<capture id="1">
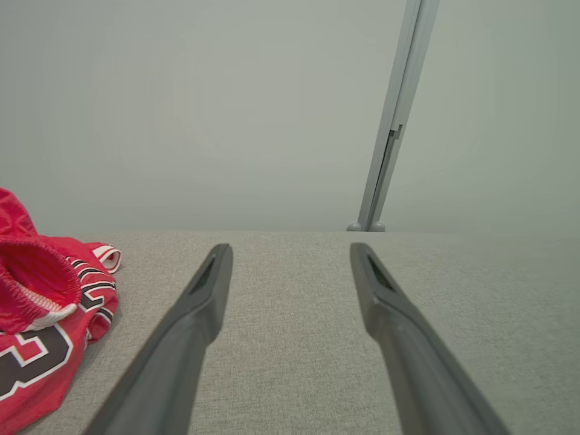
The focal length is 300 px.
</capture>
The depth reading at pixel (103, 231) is 710 mm.
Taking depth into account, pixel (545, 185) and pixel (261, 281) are 930 mm apart.
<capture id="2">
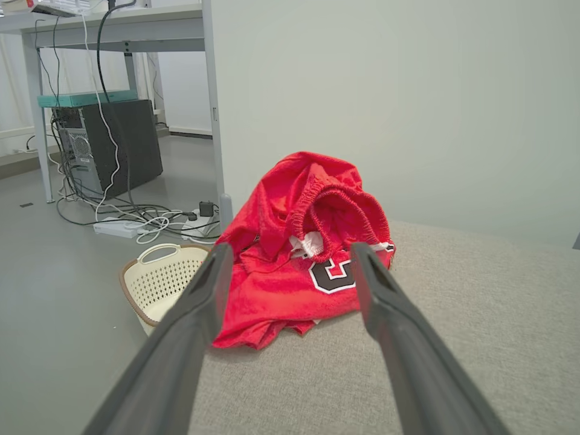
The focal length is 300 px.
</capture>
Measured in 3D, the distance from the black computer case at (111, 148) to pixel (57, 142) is 247 mm.
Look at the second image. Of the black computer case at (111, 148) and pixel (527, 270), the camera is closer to pixel (527, 270).
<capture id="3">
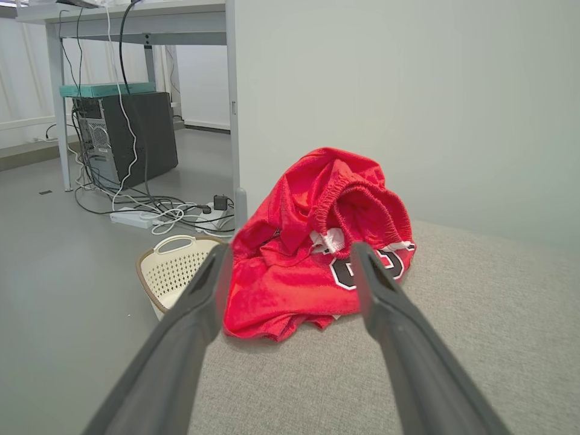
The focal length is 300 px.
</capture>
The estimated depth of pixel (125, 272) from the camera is 968 mm.
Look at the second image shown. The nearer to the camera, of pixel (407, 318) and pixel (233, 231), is pixel (407, 318).
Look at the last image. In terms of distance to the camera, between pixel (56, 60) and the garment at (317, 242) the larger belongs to pixel (56, 60).
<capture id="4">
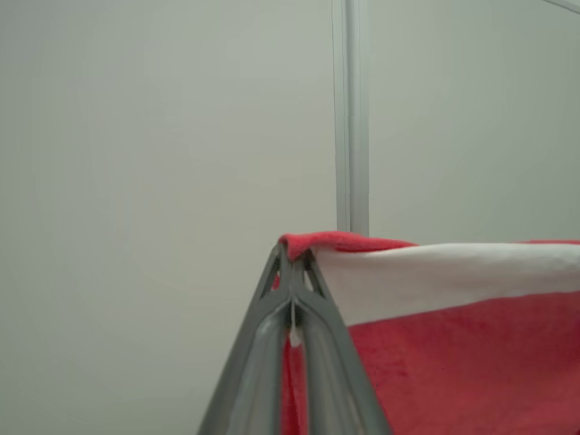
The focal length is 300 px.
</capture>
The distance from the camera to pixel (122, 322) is 410 mm.
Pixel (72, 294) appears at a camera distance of 386 mm.
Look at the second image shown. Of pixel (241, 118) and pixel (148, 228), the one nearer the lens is pixel (241, 118).
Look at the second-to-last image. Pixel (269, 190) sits 951 mm from the camera.
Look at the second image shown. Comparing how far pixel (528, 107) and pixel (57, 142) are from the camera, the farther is pixel (57, 142).
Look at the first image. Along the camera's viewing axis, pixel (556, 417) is 212 mm out.
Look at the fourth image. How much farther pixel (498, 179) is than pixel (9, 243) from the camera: 267 mm.
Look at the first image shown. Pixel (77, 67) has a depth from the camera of 564 mm.
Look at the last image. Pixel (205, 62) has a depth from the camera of 422 mm.
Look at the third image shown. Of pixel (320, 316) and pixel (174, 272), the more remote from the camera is pixel (174, 272).
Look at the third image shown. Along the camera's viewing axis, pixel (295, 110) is 819 mm out.
